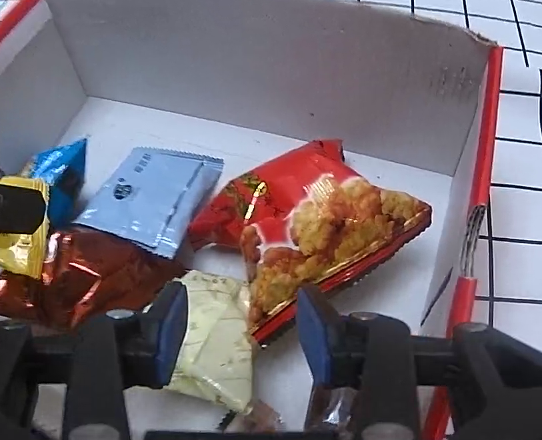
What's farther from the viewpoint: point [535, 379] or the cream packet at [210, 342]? the cream packet at [210, 342]
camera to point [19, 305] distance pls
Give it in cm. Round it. 23 centimetres
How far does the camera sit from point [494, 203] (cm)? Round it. 28 centimetres
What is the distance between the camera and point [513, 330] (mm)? 245 millimetres
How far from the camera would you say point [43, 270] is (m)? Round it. 0.23 metres
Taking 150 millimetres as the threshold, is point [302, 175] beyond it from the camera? yes
